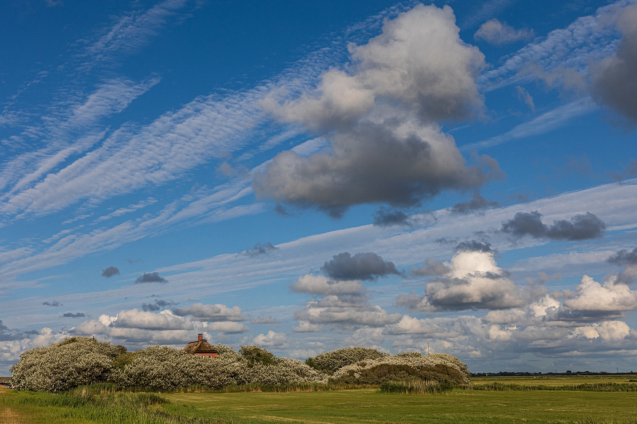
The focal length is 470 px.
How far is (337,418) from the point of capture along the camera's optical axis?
118 ft

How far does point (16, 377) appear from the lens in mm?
57688

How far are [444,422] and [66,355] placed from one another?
47531 millimetres

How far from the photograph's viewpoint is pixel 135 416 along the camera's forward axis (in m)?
27.3

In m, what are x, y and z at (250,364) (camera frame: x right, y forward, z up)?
(-11.34, 78.69, -25.48)

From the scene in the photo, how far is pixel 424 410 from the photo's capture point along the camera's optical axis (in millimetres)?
43250

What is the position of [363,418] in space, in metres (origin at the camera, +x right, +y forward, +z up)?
(3.38, 35.59, -15.66)

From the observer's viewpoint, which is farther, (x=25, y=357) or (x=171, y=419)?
(x=25, y=357)

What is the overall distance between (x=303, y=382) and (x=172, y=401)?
34907 mm

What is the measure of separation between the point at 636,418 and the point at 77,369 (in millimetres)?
58031

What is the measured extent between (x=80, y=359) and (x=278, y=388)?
99.4 ft

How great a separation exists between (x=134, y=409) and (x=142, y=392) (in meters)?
31.5

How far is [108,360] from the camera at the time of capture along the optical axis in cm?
6131

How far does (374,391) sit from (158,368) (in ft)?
117

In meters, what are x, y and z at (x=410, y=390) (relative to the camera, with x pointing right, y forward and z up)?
(14.42, 73.88, -28.06)

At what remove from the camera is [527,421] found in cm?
3250

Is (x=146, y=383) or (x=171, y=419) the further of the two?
(x=146, y=383)

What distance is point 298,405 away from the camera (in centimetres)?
4878

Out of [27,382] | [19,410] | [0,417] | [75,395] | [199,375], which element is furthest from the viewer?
[199,375]

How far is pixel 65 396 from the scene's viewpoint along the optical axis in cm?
3691

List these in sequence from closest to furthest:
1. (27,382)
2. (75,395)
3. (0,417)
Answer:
(0,417)
(75,395)
(27,382)

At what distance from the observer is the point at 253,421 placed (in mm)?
30828

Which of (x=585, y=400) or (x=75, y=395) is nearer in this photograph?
(x=75, y=395)
